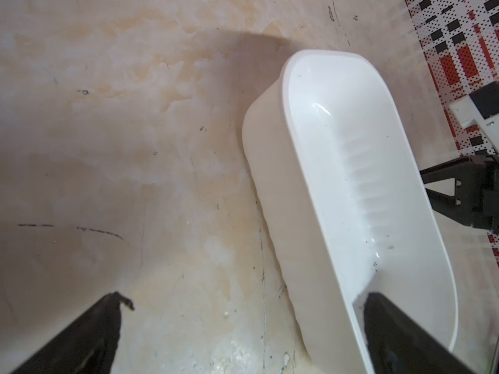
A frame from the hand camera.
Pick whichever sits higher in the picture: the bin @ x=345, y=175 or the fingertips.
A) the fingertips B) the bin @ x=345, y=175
B) the bin @ x=345, y=175
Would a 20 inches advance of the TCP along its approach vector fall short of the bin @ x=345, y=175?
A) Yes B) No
B) No
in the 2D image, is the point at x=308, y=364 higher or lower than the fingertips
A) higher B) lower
B) lower
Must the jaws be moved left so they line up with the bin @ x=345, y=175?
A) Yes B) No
B) No
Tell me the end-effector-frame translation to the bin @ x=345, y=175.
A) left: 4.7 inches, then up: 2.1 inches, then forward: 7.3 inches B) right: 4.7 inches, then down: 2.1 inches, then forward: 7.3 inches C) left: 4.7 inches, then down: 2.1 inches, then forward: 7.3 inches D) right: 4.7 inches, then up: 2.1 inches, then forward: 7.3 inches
B) right: 4.7 inches, then down: 2.1 inches, then forward: 7.3 inches
